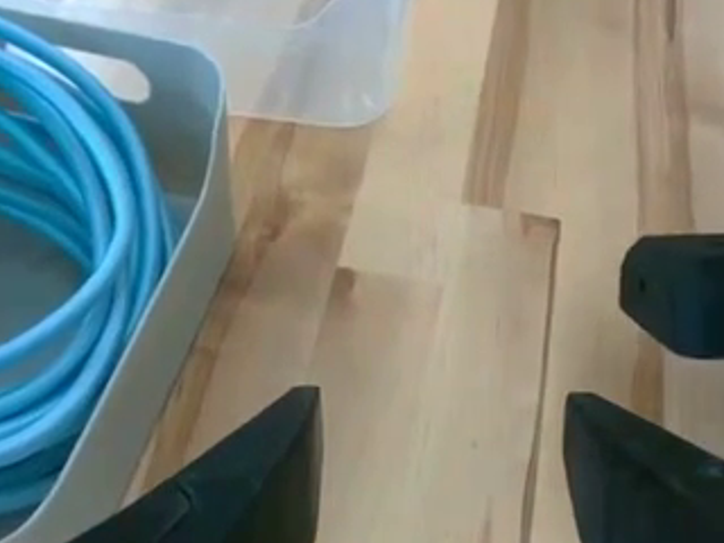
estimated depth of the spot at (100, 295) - 8.5 inches
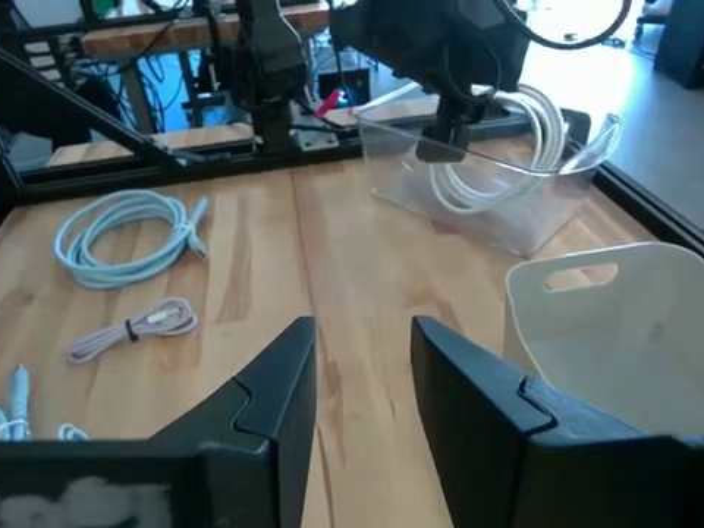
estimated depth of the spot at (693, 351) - 13.6 inches
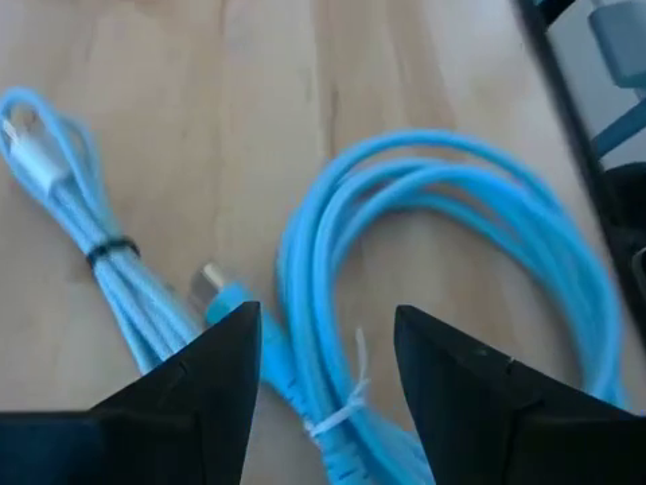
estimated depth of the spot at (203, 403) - 2.4 inches
